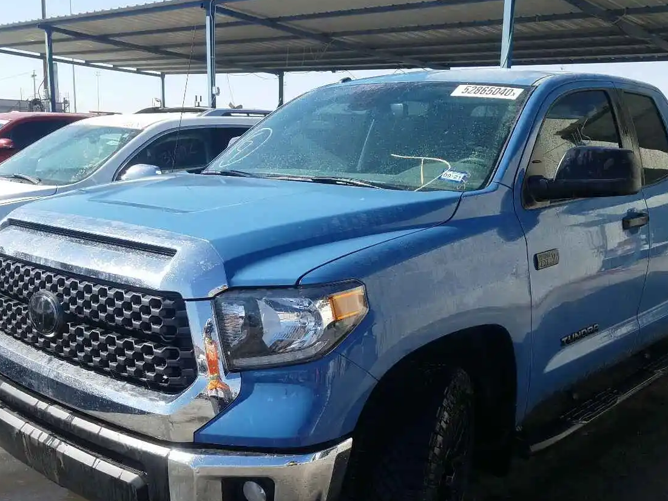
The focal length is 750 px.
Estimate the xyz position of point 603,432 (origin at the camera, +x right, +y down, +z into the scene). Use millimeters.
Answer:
(1552, 1044, 4166)

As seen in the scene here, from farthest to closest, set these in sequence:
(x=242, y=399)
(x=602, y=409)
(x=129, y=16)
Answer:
(x=129, y=16) > (x=602, y=409) > (x=242, y=399)

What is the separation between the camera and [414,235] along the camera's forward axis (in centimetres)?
247

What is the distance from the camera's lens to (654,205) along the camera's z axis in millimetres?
3727

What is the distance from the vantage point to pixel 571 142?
3.43 m

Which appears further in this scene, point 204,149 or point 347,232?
point 204,149

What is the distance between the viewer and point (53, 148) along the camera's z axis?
22.0ft

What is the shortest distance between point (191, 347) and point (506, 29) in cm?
917

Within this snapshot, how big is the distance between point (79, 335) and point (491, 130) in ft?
5.86

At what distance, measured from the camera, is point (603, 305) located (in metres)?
3.30

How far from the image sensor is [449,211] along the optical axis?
8.65 ft

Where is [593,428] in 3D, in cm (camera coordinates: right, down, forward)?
(151, 104, 423)

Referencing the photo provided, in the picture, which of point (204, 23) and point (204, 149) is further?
point (204, 23)

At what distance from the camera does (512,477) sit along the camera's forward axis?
11.9ft

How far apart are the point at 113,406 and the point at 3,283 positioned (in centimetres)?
86

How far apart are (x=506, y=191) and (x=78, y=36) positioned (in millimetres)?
18287

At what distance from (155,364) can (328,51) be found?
17481 millimetres

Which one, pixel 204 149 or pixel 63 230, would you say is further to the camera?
pixel 204 149

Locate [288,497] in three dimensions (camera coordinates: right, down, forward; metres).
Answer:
(-0.13, 0.69, 2.07)

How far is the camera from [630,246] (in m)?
3.47

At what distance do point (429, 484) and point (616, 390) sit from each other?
1.66 metres

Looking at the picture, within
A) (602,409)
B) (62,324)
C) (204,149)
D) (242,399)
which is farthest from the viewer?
(204,149)

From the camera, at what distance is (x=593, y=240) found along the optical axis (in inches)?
126
